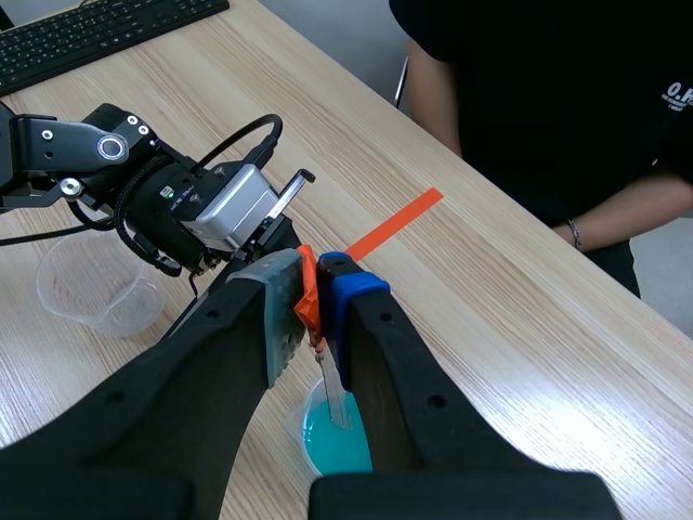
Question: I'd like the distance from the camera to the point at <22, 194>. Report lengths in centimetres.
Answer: 26.0 centimetres.

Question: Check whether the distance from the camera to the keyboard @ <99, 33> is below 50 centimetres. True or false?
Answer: False.

